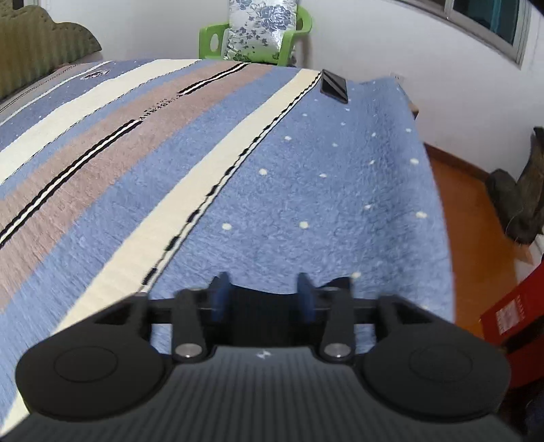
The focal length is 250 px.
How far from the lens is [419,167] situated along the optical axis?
0.24 meters

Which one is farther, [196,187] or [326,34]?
[326,34]

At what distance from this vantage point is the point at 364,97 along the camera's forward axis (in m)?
0.53

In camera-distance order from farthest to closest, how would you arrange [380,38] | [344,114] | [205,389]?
[380,38] → [344,114] → [205,389]

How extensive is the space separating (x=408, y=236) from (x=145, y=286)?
0.769 feet

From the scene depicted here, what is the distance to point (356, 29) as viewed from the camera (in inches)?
39.52

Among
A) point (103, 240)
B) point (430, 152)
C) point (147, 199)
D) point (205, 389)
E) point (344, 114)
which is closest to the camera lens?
point (205, 389)

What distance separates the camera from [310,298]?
9.0 centimetres

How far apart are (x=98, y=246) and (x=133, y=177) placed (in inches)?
4.49

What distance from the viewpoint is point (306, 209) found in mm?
266

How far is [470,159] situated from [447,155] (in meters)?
0.18

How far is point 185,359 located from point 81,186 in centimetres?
34.8

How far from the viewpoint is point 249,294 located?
180mm

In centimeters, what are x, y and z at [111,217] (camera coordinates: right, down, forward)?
(-17.8, -0.2, 25.2)

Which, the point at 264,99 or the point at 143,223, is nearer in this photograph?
the point at 143,223

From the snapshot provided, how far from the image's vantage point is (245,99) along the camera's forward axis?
1.549 ft

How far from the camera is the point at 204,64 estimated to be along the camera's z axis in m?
0.71

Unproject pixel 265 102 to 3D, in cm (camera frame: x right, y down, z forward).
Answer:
(-0.1, -22.6, 45.5)

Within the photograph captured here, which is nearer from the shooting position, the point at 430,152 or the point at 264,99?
the point at 264,99

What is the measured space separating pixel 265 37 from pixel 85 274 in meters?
1.27

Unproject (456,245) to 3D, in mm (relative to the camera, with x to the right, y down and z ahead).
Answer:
(834, 117, 870)

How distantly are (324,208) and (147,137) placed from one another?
305 mm

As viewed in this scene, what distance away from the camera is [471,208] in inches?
40.83
